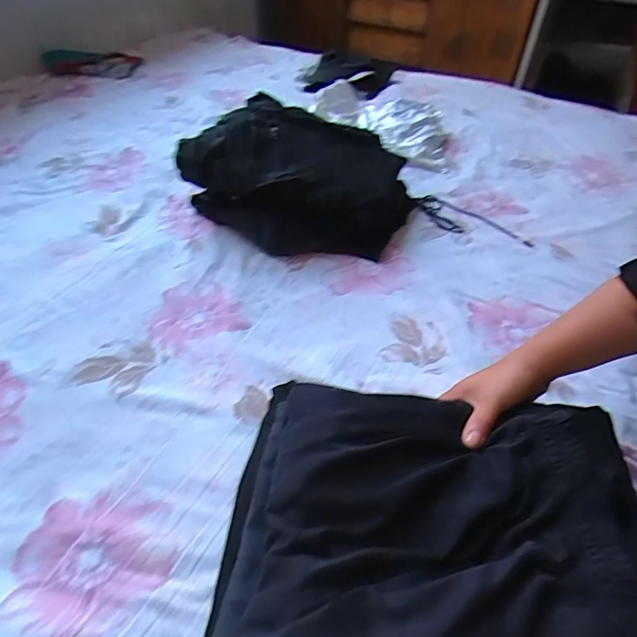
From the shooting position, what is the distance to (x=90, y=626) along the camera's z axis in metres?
0.411

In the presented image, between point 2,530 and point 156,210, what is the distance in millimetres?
605

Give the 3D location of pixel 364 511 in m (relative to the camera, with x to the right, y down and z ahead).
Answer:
(0.040, 0.166, 0.383)

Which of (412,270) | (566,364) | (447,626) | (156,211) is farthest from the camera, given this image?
(156,211)

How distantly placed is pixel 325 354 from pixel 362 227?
0.283 meters

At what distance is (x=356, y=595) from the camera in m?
0.336

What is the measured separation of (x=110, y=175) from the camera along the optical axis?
3.216 ft

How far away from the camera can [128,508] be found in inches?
19.48

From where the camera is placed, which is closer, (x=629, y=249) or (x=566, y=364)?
(x=566, y=364)

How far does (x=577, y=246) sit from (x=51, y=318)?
0.919 m

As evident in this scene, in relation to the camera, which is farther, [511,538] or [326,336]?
[326,336]

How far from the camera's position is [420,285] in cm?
75.7

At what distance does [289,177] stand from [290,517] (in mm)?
563

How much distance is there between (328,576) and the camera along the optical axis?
0.346 m

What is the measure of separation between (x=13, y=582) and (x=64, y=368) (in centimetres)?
25.7

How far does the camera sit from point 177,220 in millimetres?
863

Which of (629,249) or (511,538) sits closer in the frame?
(511,538)

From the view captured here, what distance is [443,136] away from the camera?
1175 millimetres

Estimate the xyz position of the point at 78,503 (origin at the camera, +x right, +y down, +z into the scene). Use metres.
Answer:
(-0.267, 0.206, 0.494)

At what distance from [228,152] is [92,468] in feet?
1.736

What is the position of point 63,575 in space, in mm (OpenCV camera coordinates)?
(-256, 258, 446)

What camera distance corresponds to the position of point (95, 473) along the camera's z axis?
0.522 m

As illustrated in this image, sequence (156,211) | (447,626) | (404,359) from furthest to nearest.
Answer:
(156,211)
(404,359)
(447,626)
